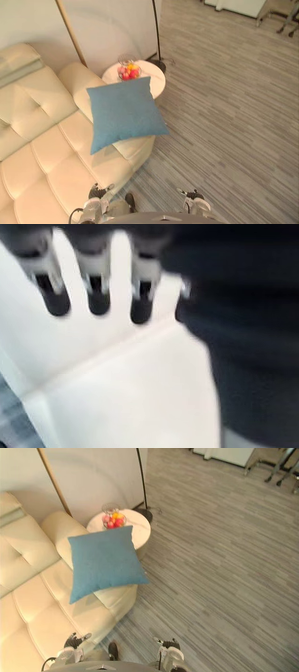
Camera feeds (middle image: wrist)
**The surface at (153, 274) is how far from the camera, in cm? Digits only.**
13.3

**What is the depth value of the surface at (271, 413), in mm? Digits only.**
55

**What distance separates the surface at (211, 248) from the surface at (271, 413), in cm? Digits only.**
3.2

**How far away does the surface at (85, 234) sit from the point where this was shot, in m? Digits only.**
0.078

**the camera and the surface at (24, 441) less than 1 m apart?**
yes

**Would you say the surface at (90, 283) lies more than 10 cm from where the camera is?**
yes

